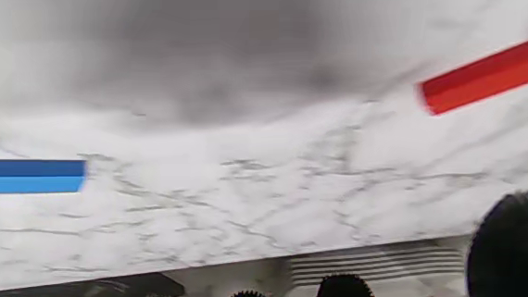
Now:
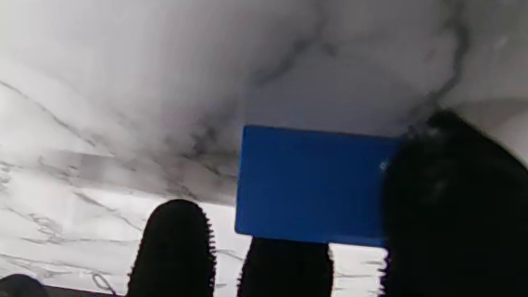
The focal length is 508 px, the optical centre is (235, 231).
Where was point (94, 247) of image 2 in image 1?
out of view
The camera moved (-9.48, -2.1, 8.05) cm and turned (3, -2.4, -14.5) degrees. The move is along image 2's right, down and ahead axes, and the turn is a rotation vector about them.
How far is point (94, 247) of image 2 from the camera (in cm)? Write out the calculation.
Match in image 1: out of view, so can't triangulate
Estimated depth ≈ 22.9 cm
